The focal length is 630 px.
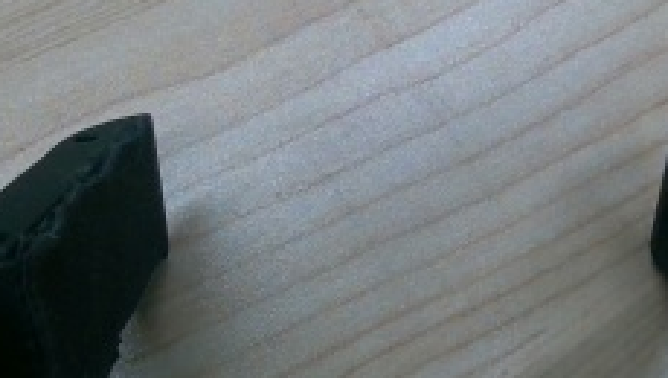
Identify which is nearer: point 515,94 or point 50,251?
point 50,251

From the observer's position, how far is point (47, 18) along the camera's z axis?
0.407ft

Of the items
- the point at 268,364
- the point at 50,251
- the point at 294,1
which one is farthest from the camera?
the point at 294,1

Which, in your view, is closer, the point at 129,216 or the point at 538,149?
the point at 129,216

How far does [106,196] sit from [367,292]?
44 millimetres

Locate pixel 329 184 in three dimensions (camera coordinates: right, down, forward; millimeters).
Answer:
(-1, -1, 109)

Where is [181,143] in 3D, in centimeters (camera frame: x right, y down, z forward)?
(-2.7, -0.8, 11.3)

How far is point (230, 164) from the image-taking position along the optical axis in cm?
11.1

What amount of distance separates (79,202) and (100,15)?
0.064m

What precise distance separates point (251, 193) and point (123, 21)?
44 millimetres

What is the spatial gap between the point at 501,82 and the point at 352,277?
0.045 metres

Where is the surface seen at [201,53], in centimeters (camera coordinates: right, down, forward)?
(-2.5, -2.6, 12.0)

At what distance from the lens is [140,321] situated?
0.336 ft

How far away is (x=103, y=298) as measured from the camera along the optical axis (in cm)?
7.8

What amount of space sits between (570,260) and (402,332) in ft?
0.099

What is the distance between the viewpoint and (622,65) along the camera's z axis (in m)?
0.115

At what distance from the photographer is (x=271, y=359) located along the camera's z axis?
0.325 ft

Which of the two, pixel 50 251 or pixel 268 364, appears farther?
pixel 268 364

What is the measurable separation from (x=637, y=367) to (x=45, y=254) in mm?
84

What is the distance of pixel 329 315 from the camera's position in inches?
3.97

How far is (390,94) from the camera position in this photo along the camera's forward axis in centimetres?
11.5

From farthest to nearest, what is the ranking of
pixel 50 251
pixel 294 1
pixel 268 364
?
pixel 294 1 → pixel 268 364 → pixel 50 251

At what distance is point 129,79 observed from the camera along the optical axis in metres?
0.118
